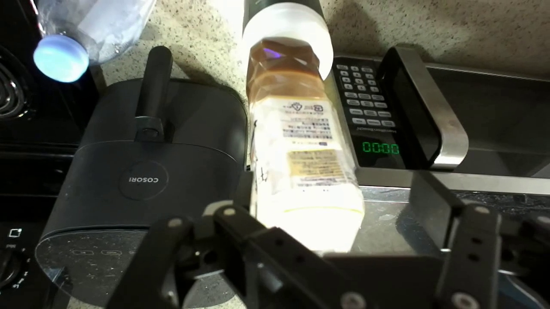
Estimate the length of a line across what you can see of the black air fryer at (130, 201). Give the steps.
Actual span: about 37.1 cm
Endpoints: (70, 293), (207, 85)
Span in the image = sqrt((207 - 70)^2 + (293 - 85)^2) = 249 px
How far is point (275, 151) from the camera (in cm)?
18.1
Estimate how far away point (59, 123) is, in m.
0.54
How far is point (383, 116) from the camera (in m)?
0.40
